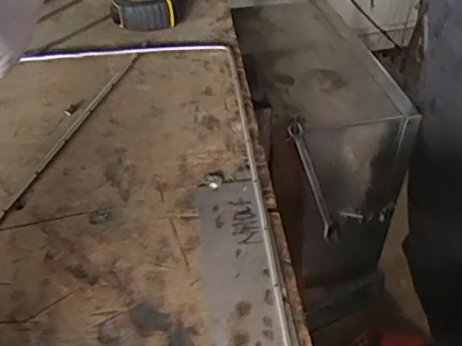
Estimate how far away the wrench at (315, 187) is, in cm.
57.1
